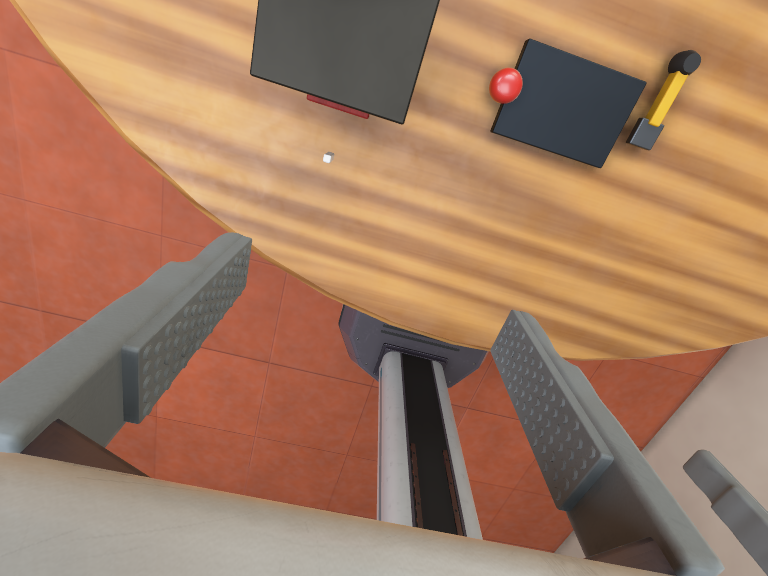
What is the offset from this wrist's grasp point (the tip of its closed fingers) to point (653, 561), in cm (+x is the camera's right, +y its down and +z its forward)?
(5.2, 4.7, -7.8)

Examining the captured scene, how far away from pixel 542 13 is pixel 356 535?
517 mm

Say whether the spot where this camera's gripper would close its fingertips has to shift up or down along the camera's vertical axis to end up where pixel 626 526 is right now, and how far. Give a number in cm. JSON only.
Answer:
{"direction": "down", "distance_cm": 4.7}

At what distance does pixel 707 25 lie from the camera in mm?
404

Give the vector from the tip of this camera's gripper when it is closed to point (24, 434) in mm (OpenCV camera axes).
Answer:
(-51, 17, -93)

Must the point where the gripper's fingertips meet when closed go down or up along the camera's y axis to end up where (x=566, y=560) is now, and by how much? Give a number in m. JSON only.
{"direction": "down", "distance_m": 0.032}

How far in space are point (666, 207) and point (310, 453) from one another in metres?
1.75

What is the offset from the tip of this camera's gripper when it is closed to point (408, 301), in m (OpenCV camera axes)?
(0.039, 0.016, 0.409)

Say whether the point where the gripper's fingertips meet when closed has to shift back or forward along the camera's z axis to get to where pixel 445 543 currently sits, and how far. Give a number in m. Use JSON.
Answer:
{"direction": "back", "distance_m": 0.101}

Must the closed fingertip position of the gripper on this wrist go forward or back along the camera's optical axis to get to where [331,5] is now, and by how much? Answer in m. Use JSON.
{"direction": "forward", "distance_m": 0.104}

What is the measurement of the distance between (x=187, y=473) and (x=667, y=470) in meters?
2.28

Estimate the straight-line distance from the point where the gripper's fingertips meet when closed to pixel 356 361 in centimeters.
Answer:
113.0

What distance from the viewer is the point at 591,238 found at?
0.51 metres

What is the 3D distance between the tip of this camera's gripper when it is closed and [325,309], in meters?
1.30

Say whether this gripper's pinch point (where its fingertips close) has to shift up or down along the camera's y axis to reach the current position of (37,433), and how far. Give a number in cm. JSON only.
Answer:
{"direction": "down", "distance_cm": 1.8}

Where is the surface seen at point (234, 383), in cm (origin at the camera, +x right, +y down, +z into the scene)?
(-65.2, 41.7, 158.6)

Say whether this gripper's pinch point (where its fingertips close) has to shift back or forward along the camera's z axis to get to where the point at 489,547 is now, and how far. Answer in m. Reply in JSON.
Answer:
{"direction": "back", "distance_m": 0.100}

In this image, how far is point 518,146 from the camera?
0.46m

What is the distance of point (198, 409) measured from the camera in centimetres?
165.1

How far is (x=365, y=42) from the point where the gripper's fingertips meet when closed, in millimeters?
212
